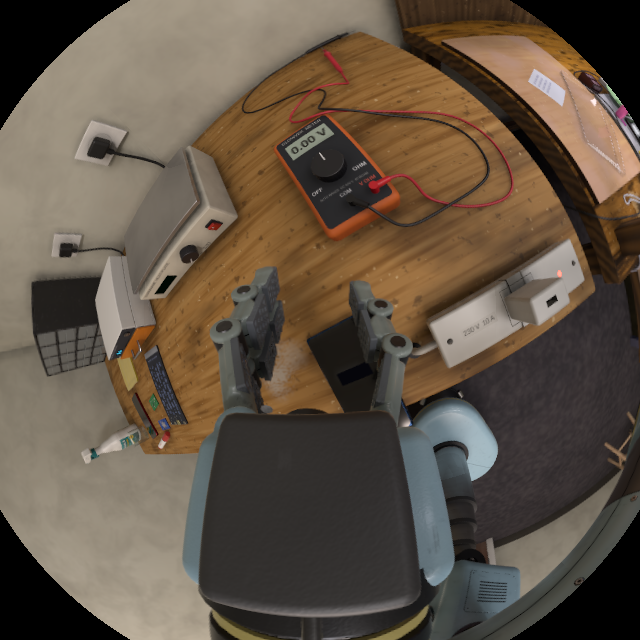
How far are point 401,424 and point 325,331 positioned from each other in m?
0.142

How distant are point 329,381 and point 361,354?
0.052m

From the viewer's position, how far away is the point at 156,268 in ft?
0.911

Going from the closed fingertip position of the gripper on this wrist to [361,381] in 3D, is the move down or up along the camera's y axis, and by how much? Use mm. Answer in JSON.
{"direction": "down", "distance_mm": 82}

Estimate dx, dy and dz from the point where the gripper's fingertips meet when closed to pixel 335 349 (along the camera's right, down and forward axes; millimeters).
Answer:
(21, 46, 103)

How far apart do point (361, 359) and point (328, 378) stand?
0.047 metres

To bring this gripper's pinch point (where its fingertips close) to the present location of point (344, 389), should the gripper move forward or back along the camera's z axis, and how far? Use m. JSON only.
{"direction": "forward", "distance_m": 0.105}

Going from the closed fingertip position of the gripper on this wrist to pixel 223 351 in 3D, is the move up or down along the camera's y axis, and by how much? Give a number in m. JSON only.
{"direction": "down", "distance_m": 0.026}

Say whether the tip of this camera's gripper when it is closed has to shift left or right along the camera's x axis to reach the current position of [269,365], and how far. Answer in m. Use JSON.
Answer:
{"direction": "left", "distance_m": 0.024}

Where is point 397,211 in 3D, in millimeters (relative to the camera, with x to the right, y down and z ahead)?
(84, -117, 213)

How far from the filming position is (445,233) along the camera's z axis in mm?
199

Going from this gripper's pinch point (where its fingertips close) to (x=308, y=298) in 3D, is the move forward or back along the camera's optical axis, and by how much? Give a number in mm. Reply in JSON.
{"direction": "forward", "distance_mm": 117}

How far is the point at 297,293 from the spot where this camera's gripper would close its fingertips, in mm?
125

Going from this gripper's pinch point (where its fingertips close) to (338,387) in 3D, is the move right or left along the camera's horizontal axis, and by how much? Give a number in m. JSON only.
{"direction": "right", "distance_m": 0.025}

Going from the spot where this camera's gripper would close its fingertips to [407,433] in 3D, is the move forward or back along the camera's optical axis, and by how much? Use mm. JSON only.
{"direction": "back", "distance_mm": 94}

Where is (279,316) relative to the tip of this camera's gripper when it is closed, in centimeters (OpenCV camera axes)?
(-2.3, 1.1, 0.0)

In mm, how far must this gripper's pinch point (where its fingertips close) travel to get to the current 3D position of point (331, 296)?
109

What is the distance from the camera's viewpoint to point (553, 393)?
692mm

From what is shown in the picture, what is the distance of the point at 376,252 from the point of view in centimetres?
22.8

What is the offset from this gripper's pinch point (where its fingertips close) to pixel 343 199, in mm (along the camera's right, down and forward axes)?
(27, -109, 58)
